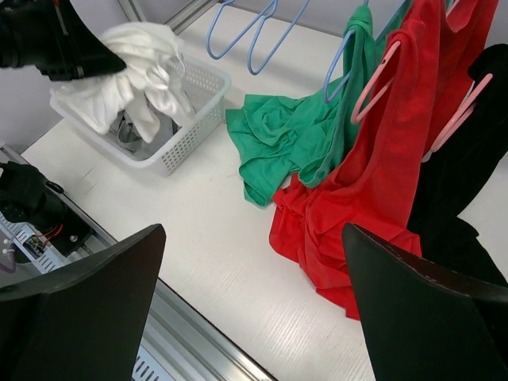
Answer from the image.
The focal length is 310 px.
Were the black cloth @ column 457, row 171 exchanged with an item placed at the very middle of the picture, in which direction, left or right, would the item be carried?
right

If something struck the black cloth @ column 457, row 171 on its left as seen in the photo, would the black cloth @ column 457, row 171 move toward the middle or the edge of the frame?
the edge

